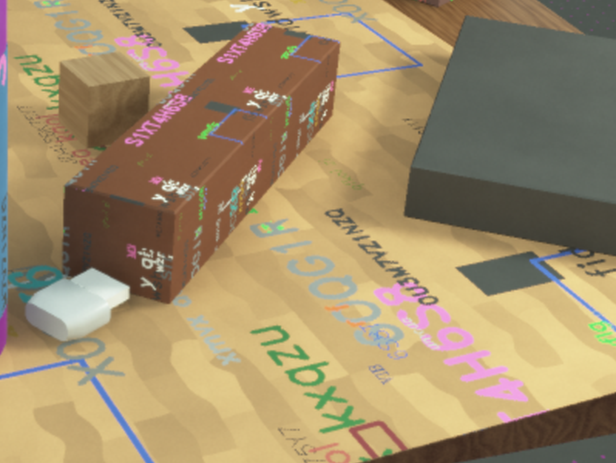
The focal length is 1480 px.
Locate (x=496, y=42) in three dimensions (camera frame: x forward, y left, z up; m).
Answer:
(0.723, -0.092, 0.093)

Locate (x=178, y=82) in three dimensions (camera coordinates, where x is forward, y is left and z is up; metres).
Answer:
(0.707, 0.062, 0.072)

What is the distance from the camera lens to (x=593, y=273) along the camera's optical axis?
1.918 ft

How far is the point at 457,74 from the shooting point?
684 millimetres

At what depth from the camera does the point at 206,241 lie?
557 millimetres

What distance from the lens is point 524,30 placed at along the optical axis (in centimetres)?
74.1

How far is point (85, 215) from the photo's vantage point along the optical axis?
1.739ft

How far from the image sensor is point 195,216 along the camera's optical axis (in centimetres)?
53.8

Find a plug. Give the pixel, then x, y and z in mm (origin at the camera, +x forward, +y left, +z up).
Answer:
(76, 304), at (510, 80, -25)

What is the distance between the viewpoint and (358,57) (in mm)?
754

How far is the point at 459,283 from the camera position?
0.569 m
